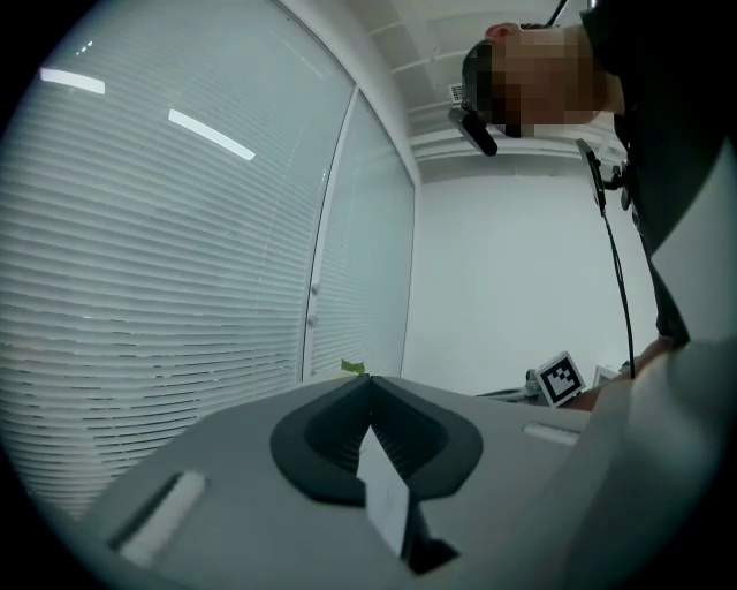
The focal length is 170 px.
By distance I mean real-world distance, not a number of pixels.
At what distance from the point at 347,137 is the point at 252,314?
829 millimetres

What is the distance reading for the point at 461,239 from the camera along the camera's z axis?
1.496m

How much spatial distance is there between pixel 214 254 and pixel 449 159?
7.802 ft

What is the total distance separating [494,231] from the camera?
1352 mm

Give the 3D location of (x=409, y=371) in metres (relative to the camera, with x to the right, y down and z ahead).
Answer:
(0.394, 0.753, 1.578)

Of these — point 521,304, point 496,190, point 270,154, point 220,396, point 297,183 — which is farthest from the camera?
point 496,190

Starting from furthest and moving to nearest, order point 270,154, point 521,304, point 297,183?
point 521,304 → point 297,183 → point 270,154

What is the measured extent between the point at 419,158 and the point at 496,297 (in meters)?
1.568

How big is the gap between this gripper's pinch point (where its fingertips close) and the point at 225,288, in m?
0.415

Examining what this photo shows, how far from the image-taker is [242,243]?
36.3 cm

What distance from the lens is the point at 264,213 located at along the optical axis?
401mm

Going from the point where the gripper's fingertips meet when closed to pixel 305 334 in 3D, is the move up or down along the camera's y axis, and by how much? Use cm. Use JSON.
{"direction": "down", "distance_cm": 8.1}

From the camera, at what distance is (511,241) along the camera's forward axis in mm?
1270

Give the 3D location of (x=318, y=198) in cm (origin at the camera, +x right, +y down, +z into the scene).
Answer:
(-17.7, -33.7, 55.5)

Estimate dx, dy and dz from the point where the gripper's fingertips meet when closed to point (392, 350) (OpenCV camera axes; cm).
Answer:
(16.7, 37.2, 114.5)

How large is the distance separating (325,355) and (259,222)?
503 millimetres

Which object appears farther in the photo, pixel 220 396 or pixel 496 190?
pixel 496 190

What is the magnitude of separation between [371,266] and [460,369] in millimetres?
1251

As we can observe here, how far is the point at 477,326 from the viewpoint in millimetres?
1356

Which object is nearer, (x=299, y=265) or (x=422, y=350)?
(x=299, y=265)

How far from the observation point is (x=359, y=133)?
708 millimetres

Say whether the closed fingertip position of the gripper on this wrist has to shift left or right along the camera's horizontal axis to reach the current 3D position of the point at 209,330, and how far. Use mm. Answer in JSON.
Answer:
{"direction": "left", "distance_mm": 365}

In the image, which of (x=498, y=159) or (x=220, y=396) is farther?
(x=498, y=159)

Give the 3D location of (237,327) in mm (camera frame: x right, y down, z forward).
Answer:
(-323, 83, 365)

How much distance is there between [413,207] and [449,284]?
80.4 cm

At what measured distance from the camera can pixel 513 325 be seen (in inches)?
47.84

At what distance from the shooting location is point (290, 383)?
50.6 cm
